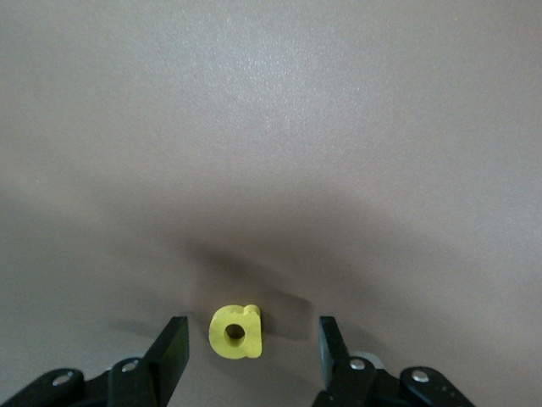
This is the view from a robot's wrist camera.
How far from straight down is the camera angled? 9 degrees
